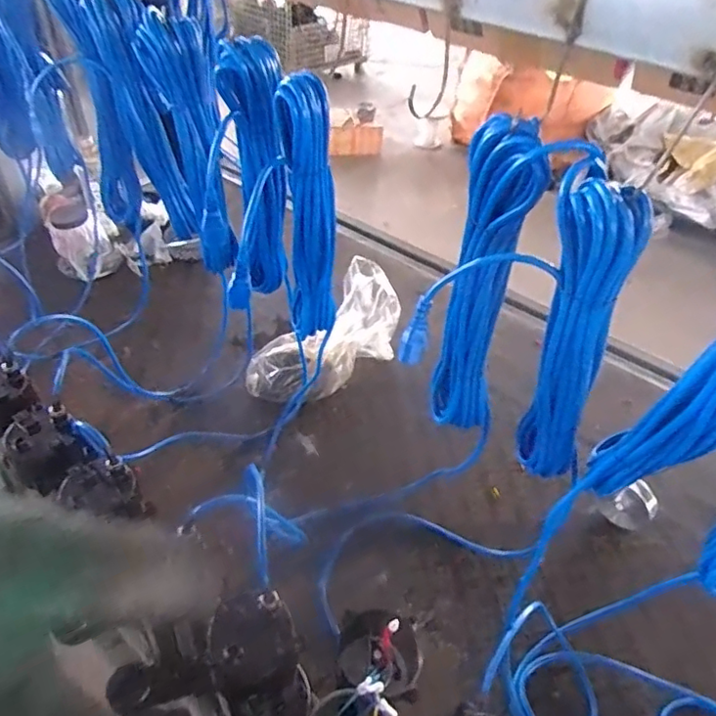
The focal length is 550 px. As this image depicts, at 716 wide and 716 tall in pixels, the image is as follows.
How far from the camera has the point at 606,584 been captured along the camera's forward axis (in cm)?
87.6

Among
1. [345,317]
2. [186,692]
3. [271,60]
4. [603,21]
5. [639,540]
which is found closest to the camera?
[603,21]

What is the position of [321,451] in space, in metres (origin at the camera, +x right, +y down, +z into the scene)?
(-0.069, 0.177, 1.046)

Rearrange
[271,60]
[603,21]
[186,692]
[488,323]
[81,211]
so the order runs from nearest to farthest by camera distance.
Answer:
[603,21], [488,323], [271,60], [186,692], [81,211]

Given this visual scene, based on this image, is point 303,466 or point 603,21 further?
point 303,466

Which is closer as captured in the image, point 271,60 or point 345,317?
point 271,60

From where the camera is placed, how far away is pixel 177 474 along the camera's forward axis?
960 mm

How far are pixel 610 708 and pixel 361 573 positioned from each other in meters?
0.393

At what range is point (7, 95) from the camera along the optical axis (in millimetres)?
1185

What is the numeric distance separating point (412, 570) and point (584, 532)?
31.2 centimetres

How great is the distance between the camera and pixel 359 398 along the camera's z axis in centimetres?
114.6

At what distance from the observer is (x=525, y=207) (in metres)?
0.469

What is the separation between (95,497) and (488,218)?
568mm

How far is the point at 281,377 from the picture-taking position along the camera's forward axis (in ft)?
3.634

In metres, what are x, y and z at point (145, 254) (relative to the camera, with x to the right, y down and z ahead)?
(-0.564, -0.274, 1.466)

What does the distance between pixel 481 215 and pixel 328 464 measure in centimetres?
64.7

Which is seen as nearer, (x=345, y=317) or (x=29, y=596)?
(x=29, y=596)

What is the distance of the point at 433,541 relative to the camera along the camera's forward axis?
908 millimetres

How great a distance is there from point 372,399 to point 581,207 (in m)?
0.771

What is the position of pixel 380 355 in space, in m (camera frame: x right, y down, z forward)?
(0.048, -0.005, 1.213)

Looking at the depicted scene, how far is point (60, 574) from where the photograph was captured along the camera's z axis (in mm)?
695

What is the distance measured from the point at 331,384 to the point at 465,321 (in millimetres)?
590

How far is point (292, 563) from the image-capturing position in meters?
0.840
